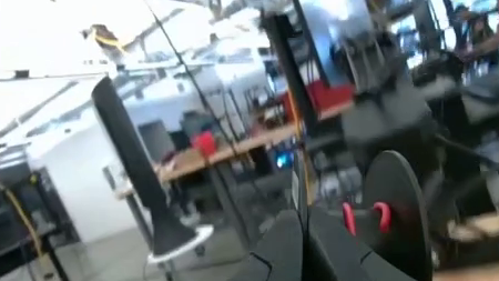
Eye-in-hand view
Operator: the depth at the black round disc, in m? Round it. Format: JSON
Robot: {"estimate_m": 0.20}
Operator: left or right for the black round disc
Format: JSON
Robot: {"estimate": "right"}
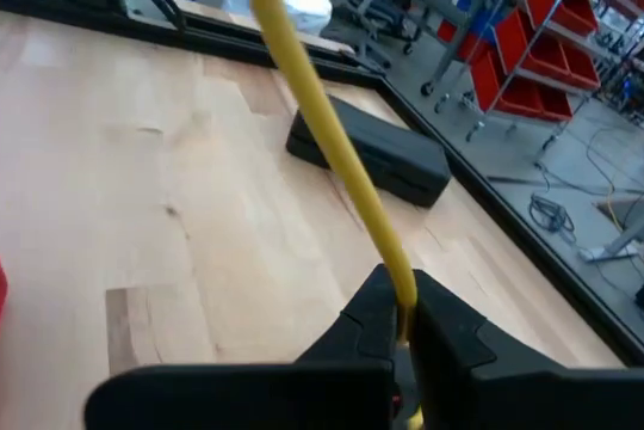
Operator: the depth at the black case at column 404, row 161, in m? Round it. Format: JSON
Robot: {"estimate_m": 0.36}
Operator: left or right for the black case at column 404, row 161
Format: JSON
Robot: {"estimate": "right"}
